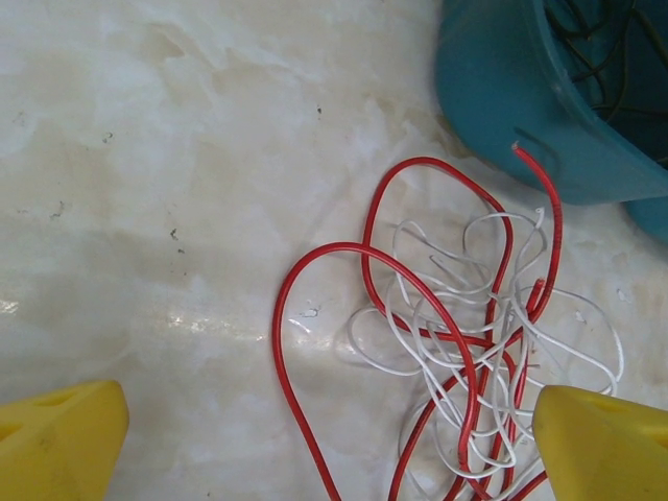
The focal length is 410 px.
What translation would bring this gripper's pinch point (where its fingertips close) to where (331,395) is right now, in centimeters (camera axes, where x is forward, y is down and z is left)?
(6.5, 2.0, -0.1)

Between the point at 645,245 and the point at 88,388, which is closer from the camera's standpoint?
the point at 88,388

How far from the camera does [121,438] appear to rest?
94mm

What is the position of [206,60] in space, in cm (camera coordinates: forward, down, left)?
(15.1, -7.2, 4.5)

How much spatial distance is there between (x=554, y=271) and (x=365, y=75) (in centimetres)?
12.0

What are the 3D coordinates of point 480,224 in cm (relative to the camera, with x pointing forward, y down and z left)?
(21.1, -1.5, -7.9)

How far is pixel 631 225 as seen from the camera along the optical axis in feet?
0.936

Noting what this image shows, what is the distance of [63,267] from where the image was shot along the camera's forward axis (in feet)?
0.399

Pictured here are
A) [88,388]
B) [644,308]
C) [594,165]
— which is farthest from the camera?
[644,308]

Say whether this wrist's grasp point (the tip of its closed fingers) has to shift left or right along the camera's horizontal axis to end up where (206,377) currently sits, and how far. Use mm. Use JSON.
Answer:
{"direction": "left", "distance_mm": 41}

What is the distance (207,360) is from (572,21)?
31.2 cm

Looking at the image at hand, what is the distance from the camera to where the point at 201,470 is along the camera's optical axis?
0.133 m

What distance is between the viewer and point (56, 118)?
12.5 centimetres

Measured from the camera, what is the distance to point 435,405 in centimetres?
17.3

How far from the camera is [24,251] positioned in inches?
4.62

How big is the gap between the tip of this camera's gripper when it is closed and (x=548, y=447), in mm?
49

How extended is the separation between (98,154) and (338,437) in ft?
0.431

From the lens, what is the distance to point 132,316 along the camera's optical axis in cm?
12.9

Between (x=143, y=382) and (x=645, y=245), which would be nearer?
(x=143, y=382)

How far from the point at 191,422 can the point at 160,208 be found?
7.1cm

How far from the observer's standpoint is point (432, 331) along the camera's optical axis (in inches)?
7.15

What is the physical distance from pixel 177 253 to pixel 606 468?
125 mm

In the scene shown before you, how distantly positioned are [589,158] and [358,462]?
0.158 metres

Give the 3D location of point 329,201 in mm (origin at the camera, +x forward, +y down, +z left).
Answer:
(169, -21, -1)

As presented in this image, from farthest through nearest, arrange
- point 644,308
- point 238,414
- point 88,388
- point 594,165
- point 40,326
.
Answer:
point 644,308 > point 594,165 > point 238,414 > point 40,326 > point 88,388

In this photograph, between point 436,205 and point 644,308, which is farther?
point 644,308

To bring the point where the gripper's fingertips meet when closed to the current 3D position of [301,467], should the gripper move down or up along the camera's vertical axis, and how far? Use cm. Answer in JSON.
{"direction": "down", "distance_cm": 4.4}
